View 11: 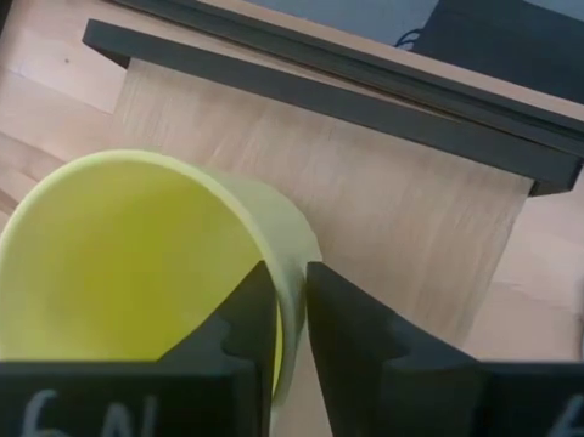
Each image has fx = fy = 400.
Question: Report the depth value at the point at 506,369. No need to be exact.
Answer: 0.04 m

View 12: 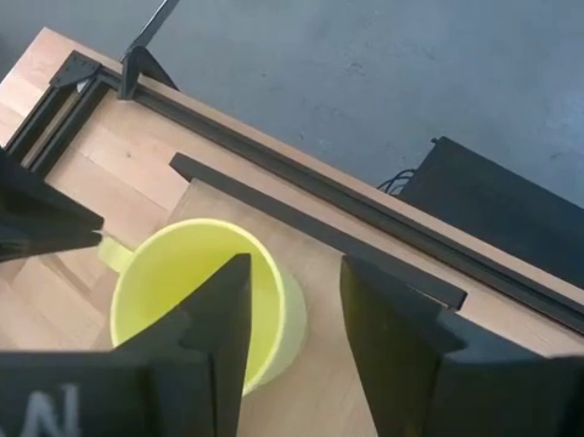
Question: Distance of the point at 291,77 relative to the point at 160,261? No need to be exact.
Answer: 1.41 m

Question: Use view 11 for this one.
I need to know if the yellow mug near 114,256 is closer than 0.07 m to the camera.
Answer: no

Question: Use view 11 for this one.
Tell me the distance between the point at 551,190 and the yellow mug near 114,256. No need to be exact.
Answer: 0.16 m

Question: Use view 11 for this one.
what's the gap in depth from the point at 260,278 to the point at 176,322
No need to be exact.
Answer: 0.06 m

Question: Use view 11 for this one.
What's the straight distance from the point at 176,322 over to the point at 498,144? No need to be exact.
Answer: 0.13 m

